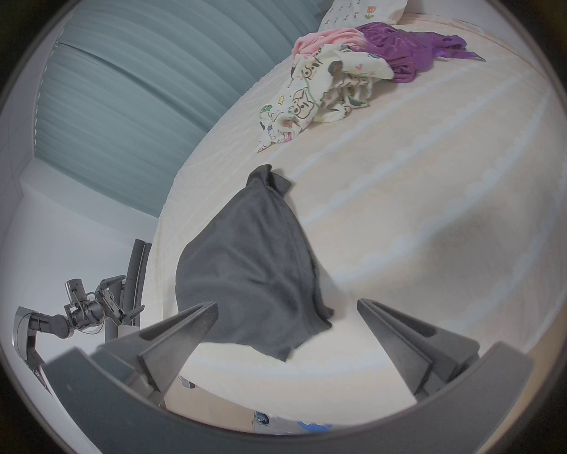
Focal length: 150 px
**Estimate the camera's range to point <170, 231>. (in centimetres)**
59.3 cm

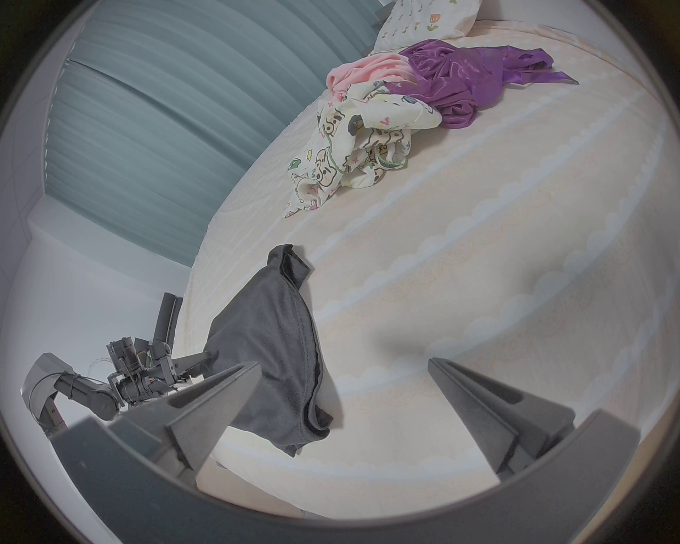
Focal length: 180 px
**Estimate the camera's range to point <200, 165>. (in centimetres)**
120.0 cm

